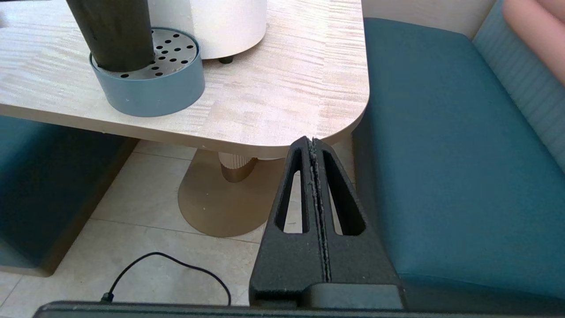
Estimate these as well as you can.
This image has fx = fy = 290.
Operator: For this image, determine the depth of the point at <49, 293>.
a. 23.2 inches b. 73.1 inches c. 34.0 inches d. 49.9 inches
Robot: c
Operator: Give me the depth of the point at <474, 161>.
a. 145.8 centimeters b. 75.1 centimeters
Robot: b
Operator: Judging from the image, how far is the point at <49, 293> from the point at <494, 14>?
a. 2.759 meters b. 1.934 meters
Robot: b
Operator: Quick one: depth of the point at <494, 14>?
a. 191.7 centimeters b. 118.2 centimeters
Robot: b
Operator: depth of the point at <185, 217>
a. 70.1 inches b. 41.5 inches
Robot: b
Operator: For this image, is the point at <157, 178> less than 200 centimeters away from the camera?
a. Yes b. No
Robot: a
